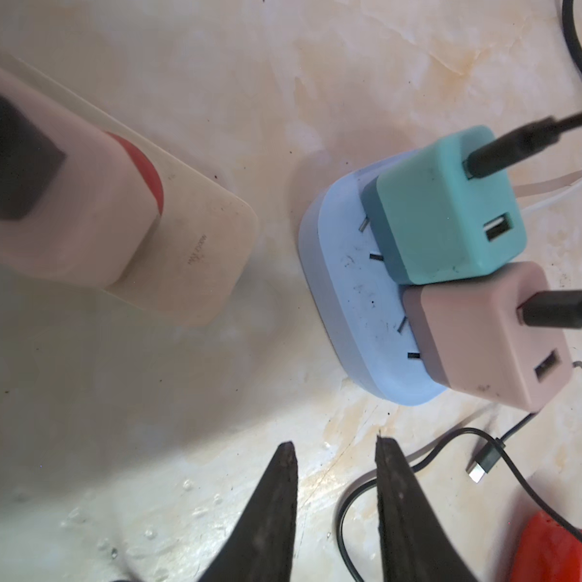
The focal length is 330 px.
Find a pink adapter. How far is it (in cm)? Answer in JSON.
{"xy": [487, 347], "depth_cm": 10.1}
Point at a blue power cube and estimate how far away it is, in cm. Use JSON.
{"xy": [342, 282], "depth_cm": 12.8}
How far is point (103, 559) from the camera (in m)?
0.11
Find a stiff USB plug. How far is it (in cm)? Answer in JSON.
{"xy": [562, 309], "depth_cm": 8.6}
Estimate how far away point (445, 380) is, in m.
0.12
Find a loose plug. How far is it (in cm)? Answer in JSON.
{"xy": [485, 461], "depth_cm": 18.4}
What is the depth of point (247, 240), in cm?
11.5
